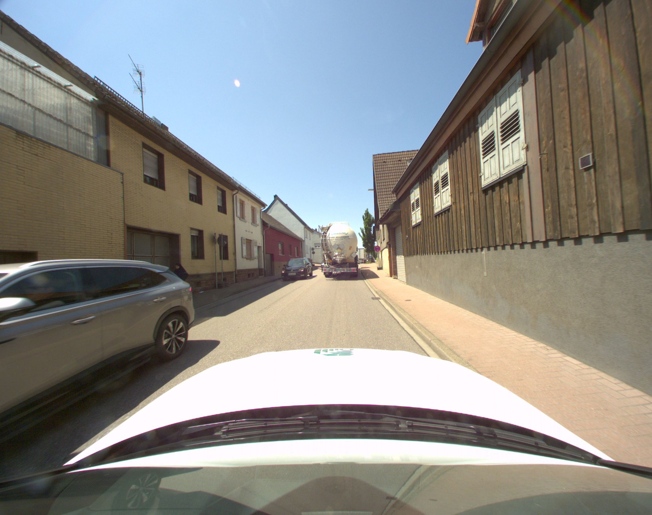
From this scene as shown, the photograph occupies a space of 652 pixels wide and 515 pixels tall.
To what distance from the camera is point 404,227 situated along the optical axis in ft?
35.6

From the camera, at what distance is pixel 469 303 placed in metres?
5.48

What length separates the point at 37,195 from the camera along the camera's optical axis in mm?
5509

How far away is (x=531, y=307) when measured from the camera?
3.61m

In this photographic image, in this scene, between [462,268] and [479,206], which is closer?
[479,206]

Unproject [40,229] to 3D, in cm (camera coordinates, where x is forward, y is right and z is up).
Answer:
(553, -657, 59)

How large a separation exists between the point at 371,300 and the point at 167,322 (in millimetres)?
6117

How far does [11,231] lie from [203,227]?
7.52m

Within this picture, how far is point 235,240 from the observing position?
621 inches

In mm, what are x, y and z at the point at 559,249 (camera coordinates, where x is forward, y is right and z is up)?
(3059, 2873, 84)

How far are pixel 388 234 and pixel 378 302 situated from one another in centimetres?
863

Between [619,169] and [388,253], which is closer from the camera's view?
[619,169]

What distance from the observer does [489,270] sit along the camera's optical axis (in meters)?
4.61

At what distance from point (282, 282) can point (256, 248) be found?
4.79 m

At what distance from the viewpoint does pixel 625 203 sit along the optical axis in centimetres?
230

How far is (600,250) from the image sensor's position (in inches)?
102

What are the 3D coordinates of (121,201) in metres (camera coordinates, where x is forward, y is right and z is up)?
(7.57, -6.49, 1.68)

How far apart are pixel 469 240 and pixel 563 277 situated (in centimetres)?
225

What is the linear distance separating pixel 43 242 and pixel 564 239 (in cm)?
973

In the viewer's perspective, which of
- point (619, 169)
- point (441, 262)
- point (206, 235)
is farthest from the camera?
point (206, 235)

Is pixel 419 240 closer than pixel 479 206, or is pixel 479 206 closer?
pixel 479 206

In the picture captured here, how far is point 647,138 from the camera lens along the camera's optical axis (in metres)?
2.11

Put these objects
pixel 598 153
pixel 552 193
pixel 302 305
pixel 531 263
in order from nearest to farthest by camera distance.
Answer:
pixel 598 153
pixel 552 193
pixel 531 263
pixel 302 305
